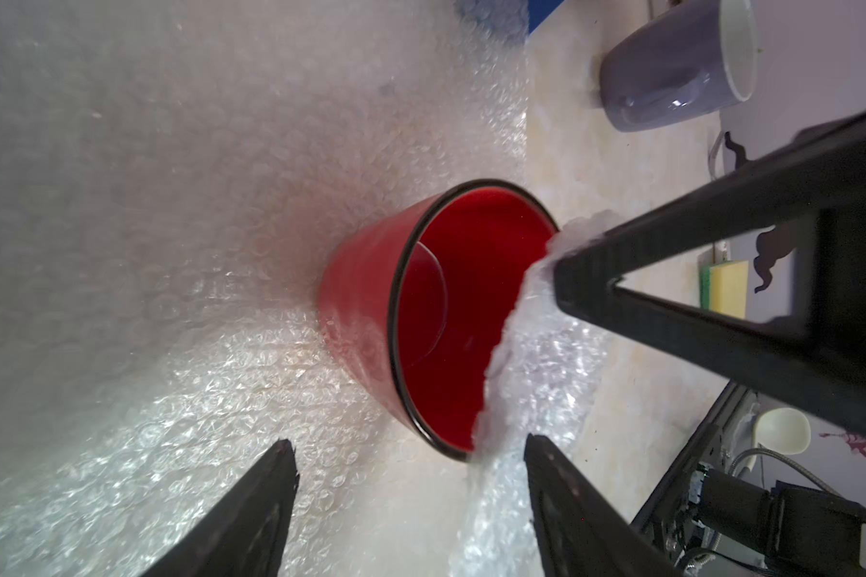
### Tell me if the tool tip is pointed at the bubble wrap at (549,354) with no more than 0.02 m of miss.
Nope.

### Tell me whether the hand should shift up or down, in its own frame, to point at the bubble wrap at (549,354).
Up.

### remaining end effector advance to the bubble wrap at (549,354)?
20 mm.

